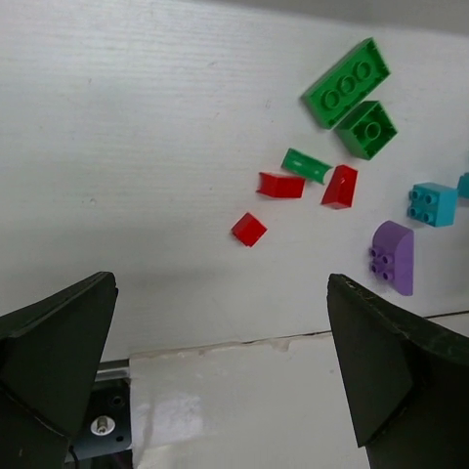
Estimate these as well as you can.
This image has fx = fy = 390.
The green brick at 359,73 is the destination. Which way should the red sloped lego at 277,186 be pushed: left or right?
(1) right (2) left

1

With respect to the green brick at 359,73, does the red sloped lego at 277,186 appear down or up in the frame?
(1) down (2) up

1

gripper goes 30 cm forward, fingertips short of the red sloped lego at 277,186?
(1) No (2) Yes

1

